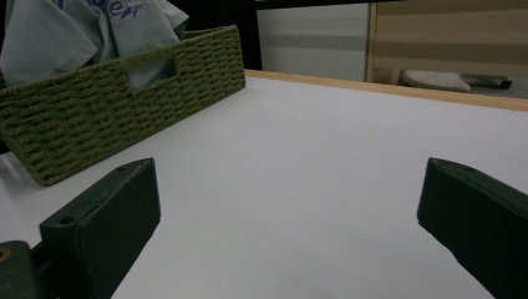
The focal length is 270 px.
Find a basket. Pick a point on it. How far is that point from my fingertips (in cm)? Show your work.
Where the fingertips would meet: at (284, 170), depth ≈ 11.2 cm
Basket: at (76, 116), depth ≈ 33.8 cm
Forward = object depth - fingertip depth = 33.8 - 11.2 = 22.6 cm
Right of the fingertips ≈ -24.4 cm
Down from the fingertips ≈ -5.1 cm
Total distance = √(forward² + right² + down²) = √(22.6² + (-24.4)² + (-5.1)²) = 33.6 cm
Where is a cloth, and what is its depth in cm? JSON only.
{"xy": [66, 34], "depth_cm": 33.2}
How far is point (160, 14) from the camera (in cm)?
40.0
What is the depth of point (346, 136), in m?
0.343
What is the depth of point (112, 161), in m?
0.368
